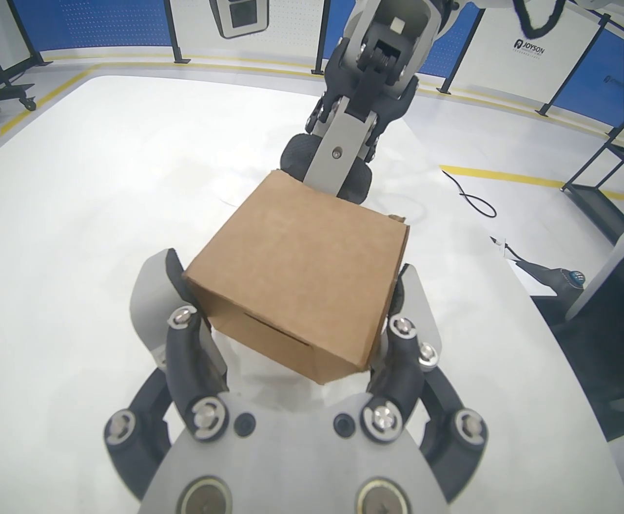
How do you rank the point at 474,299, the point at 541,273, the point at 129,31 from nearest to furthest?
the point at 474,299
the point at 541,273
the point at 129,31

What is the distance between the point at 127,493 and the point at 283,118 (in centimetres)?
44.3

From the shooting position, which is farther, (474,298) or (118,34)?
(118,34)

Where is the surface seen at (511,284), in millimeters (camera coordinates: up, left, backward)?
(-23, -216, -226)

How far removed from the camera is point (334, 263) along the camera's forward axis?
0.329ft

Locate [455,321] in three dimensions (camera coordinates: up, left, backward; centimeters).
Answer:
(-5.0, -13.2, -19.1)

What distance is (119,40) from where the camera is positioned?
207.7cm

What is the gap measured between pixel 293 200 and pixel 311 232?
0.079ft

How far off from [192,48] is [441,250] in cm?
316.4

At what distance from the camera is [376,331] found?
89mm

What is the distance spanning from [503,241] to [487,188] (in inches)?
22.73

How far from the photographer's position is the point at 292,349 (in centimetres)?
9.5

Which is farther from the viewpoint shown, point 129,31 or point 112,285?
point 129,31

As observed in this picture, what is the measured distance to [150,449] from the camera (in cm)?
6.3

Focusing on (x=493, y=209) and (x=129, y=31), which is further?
(x=129, y=31)

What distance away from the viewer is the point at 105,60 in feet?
7.235

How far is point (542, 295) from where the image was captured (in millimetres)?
518

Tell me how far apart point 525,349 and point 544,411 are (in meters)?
0.048

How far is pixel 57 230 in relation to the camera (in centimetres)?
19.1

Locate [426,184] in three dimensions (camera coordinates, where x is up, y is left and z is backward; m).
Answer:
(0.107, -0.178, -0.318)

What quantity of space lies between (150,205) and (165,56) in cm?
312.5

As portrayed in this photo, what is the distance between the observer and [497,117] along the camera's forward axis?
2.301 meters

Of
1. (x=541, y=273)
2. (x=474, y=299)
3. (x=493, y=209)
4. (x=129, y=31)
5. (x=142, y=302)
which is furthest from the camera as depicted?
(x=129, y=31)
